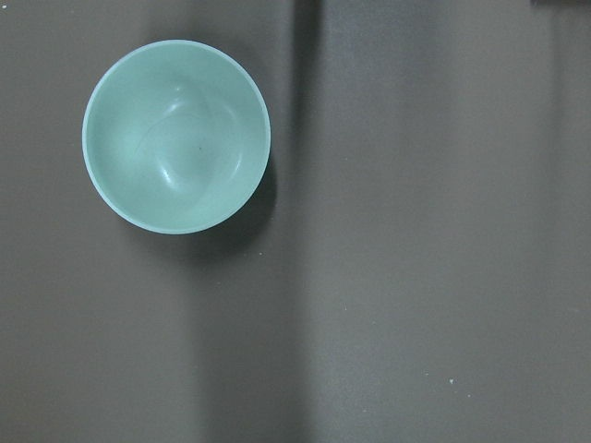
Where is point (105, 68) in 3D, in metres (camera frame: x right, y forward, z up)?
(-0.159, 0.357, 0.127)

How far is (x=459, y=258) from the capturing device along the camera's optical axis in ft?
1.10

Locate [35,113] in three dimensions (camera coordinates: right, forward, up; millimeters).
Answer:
(-222, 362, 91)

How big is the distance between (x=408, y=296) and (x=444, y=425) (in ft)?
0.35

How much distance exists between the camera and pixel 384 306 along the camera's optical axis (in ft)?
1.12

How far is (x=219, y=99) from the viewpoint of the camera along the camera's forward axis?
13.18 inches

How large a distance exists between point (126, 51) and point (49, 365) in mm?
277

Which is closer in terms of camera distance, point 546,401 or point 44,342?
point 546,401

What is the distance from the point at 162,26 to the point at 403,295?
29.6 cm

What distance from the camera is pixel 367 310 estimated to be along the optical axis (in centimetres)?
34.3

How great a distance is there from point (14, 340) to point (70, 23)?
27.6 centimetres

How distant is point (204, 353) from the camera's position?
0.35 m

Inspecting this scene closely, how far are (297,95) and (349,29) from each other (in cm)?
6.6

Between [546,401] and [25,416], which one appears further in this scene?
[25,416]

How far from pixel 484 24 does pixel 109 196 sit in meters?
0.31

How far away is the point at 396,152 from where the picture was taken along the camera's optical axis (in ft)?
1.11

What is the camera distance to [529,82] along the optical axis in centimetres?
32.8

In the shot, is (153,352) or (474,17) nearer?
(474,17)

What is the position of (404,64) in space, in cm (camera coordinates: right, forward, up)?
(8.5, 33.5, 12.3)

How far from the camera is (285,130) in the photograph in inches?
13.59

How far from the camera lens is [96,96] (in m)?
0.30
